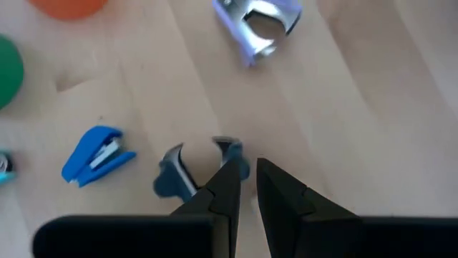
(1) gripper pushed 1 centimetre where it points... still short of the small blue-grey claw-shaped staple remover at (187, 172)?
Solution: Yes
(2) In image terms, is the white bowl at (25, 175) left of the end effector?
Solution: I can't spot any white bowl.
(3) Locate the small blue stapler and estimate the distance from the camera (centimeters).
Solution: (96, 155), 14 centimetres
